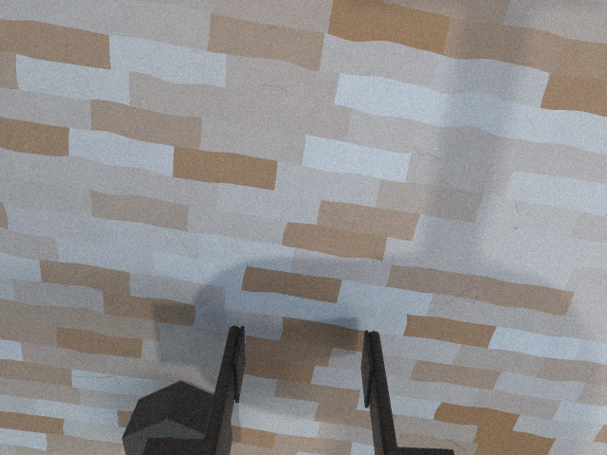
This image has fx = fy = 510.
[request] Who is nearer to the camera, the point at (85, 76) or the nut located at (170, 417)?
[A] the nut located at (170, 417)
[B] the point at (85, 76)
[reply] [B]
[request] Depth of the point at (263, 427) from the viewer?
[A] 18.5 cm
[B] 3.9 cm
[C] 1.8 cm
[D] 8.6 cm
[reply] [A]
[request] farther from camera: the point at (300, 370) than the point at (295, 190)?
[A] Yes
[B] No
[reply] [A]
